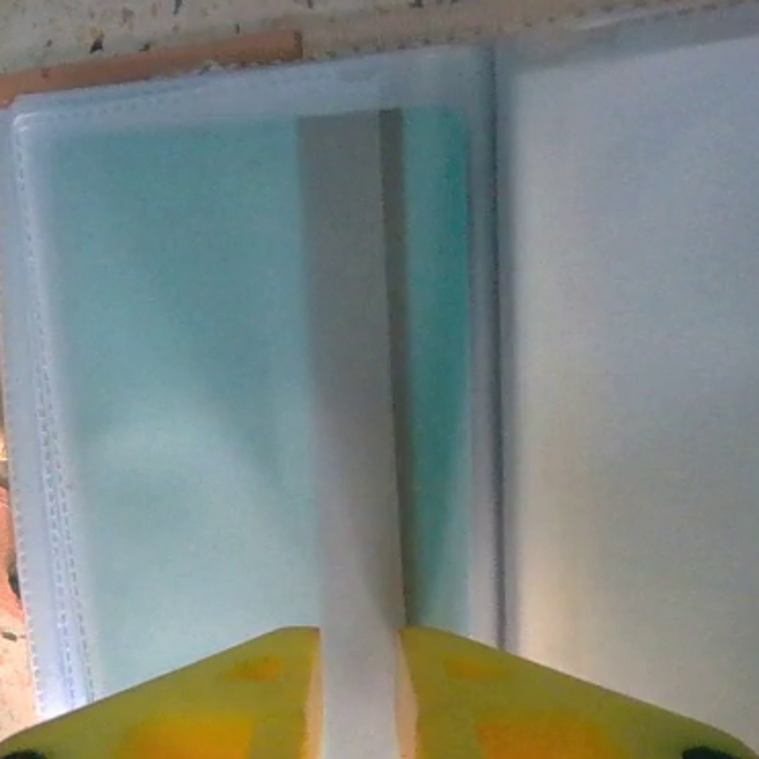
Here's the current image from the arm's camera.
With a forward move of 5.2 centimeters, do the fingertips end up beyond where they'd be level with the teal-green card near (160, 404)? yep
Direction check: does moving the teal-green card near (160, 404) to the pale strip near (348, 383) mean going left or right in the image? right
